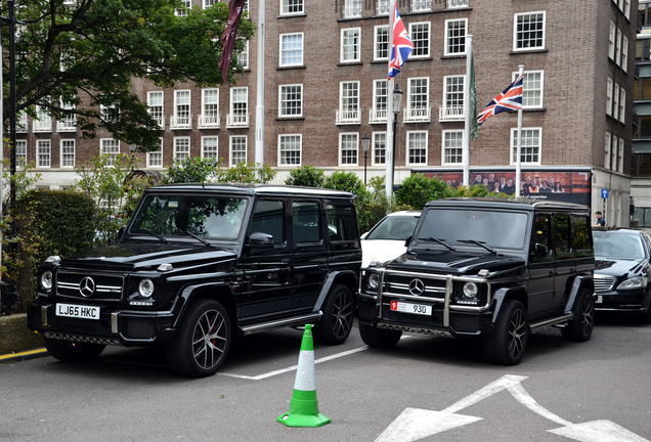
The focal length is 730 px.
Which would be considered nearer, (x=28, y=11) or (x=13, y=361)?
(x=13, y=361)

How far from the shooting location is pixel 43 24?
24.1 metres

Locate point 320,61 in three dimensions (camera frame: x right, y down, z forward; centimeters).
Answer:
(-28, -973, 4462)

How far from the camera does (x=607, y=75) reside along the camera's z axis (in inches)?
1670

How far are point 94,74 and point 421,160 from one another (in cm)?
2325

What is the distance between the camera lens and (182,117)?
48.2m

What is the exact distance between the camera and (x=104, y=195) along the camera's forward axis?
11.1 meters

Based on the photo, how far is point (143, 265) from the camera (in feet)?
23.8

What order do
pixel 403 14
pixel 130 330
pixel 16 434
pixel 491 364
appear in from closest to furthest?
pixel 16 434, pixel 130 330, pixel 491 364, pixel 403 14

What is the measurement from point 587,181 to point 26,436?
1470 inches

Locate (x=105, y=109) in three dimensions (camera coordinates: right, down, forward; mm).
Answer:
(-7875, -3984, 26172)

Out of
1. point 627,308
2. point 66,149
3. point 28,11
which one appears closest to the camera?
point 627,308

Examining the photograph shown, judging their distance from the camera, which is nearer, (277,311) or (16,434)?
(16,434)

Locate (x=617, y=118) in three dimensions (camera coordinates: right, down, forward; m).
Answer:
(18.22, -6.41, 45.50)

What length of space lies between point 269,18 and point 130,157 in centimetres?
3581

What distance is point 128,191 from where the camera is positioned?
11.3 m

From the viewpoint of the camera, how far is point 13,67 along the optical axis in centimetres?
1080

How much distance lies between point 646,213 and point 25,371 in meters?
54.2

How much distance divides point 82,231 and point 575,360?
268 inches

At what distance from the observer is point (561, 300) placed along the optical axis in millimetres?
10453

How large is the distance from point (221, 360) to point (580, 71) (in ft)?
119

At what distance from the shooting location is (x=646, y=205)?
54500mm

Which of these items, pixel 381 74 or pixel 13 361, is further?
pixel 381 74
